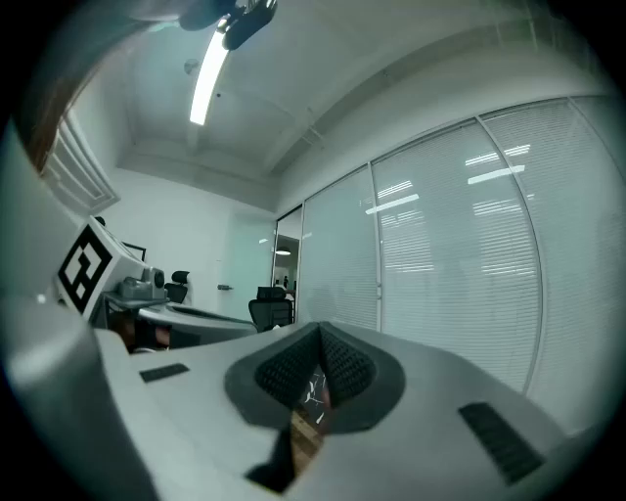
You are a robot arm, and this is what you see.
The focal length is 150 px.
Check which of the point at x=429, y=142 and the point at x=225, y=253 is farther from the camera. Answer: point at x=225, y=253
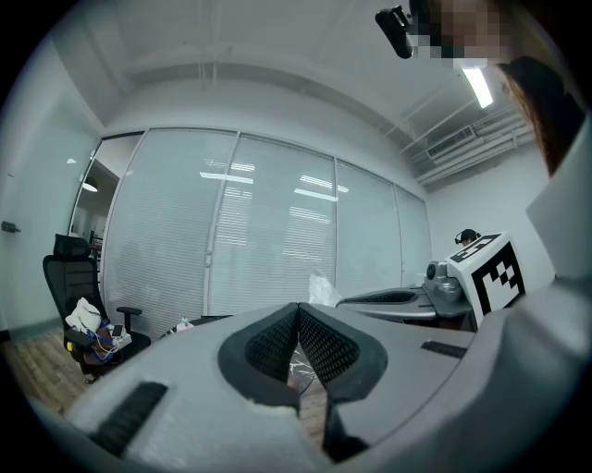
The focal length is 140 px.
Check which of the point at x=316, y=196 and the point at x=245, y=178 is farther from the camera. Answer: point at x=316, y=196
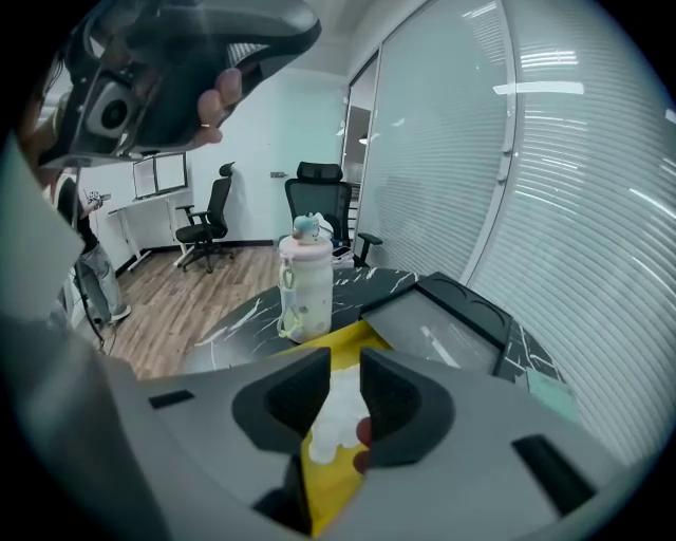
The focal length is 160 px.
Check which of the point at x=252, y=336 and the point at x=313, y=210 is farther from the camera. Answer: point at x=313, y=210
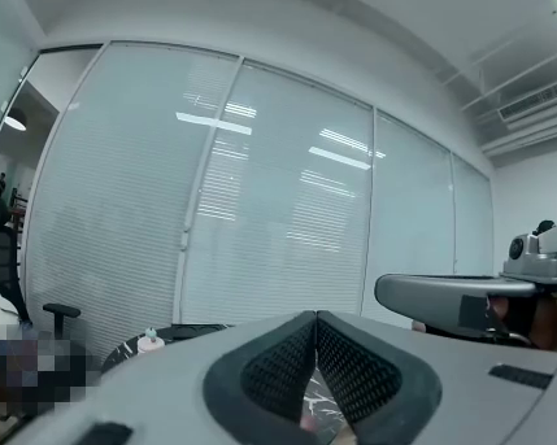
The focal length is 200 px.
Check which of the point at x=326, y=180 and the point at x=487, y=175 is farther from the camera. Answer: point at x=487, y=175
